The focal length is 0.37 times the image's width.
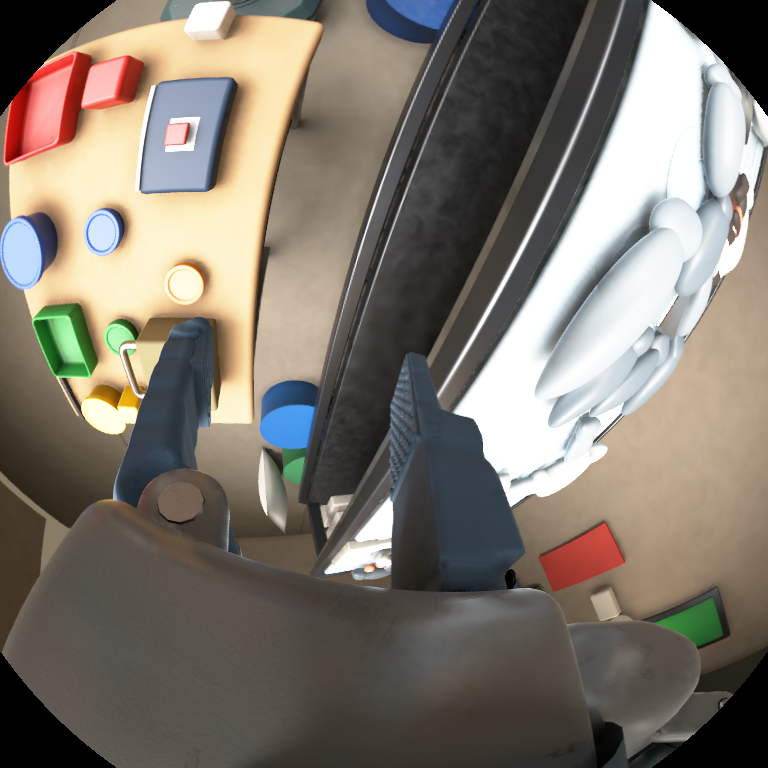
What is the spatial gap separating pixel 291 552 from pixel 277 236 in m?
4.070

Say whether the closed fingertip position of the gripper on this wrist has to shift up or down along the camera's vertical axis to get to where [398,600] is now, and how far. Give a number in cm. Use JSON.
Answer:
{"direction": "down", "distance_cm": 3.1}

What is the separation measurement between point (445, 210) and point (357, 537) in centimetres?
120.0

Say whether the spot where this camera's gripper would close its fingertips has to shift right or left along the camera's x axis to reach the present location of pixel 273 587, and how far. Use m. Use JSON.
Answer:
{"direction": "left", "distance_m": 0.020}

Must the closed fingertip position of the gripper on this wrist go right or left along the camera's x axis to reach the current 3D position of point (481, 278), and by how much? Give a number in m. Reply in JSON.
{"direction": "right", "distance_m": 0.114}

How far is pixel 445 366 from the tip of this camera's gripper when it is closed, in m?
0.256

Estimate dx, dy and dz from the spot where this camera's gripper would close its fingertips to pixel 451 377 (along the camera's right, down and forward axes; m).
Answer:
(0.087, -0.007, 0.238)

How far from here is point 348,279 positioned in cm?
88.7

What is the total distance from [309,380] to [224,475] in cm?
132.1

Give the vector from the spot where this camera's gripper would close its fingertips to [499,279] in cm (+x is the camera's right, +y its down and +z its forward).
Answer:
(12.6, -11.8, 14.6)

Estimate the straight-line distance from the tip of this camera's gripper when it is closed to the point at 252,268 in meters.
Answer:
0.252

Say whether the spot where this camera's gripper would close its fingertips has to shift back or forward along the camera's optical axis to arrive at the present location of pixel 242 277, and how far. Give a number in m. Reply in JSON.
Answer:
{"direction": "forward", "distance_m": 0.144}

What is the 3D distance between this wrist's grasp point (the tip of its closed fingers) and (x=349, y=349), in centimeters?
91.8

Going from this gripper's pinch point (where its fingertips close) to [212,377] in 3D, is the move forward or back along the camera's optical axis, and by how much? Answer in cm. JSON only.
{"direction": "back", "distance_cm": 2.5}

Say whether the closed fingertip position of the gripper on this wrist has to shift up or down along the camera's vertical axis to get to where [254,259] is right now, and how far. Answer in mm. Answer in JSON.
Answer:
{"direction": "up", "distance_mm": 141}

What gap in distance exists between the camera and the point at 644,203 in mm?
237

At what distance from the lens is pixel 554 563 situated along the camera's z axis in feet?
8.276

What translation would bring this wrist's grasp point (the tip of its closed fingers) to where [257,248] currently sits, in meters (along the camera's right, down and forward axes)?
(-0.150, -0.151, 0.128)

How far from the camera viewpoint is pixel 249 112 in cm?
15.8

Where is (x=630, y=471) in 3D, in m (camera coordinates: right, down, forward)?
(2.470, 0.877, 1.965)
